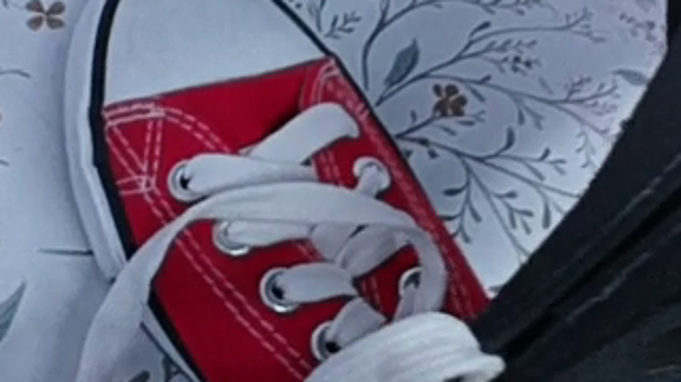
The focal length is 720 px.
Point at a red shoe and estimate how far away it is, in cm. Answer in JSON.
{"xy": [317, 298], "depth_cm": 14.9}
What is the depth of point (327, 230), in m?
0.16
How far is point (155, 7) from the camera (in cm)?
17.8
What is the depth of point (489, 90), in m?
0.28
